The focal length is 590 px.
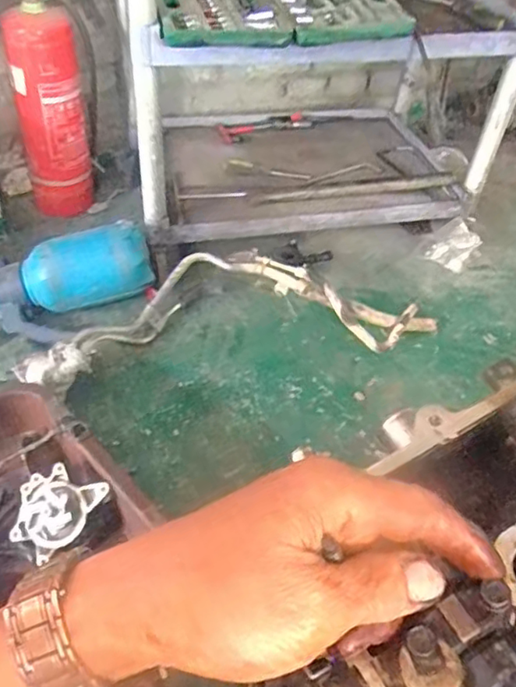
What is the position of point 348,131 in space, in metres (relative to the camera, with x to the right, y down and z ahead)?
(0.214, -0.505, 1.377)

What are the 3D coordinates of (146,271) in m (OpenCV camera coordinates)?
(-0.197, -0.128, 1.029)

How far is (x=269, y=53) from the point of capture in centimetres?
88.3

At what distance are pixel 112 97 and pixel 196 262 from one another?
0.495m

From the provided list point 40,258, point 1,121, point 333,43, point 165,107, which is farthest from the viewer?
point 165,107

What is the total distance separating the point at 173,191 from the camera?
1075 mm

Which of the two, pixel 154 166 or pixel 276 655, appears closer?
pixel 276 655

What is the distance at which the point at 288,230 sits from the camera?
1139mm

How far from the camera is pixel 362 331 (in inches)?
37.95

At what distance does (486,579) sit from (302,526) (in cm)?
7.9

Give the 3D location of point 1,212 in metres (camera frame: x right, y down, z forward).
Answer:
(-0.535, -0.274, 1.212)

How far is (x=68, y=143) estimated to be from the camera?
116.4 centimetres

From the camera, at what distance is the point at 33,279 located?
0.997 meters

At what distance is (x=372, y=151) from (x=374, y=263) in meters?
0.312

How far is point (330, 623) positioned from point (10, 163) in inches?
51.81

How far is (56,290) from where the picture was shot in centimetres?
100.4

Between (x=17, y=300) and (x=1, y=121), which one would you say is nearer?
(x=17, y=300)

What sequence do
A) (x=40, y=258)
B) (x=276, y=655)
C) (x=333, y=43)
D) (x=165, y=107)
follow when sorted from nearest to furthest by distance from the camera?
(x=276, y=655)
(x=333, y=43)
(x=40, y=258)
(x=165, y=107)

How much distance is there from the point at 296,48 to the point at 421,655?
2.917ft

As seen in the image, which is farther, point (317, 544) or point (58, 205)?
point (58, 205)

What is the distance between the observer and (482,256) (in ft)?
4.158

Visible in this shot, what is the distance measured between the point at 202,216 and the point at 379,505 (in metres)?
0.963

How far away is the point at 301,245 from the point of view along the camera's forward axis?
47.77 inches
